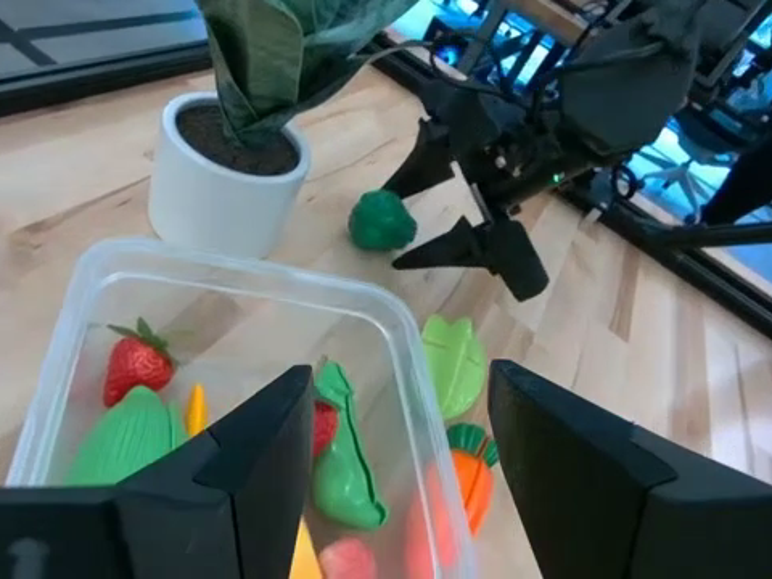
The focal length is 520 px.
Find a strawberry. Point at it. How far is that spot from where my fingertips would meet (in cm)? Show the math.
Where the fingertips would meet: pixel (399, 385), depth ≈ 11.0 cm
Strawberry: pixel (137, 364), depth ≈ 24.4 cm
Ahead = object depth - fingertip depth = 24.4 - 11.0 = 13.4 cm
Right of the fingertips ≈ -11.0 cm
Down from the fingertips ≈ 1.4 cm
Straight-line distance = √(ahead² + right² + down²) = √(13.4² + (-11.0)² + 1.4²) = 17.4 cm
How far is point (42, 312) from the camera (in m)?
0.275
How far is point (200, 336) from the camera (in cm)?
28.3
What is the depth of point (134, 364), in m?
0.244
